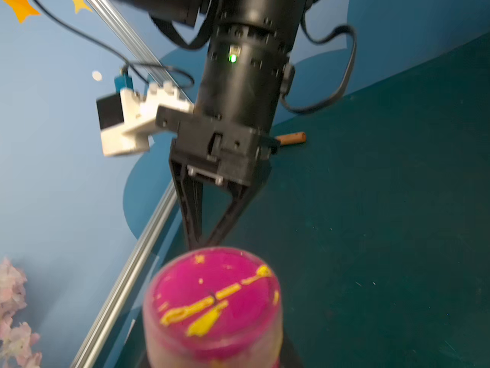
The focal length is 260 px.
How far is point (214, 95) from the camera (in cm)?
15.1
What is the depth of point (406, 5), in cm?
46.9
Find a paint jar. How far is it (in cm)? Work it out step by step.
Position in the image: (213, 314)
Endpoints: (142, 307), (281, 307)
Apparent span = 281 - 142 = 139 px
Actual span ~ 3.7 cm
Depth = focal length * actual span / apparent span = 260 * 3.7 / 139 = 6.9 cm
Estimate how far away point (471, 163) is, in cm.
33.9
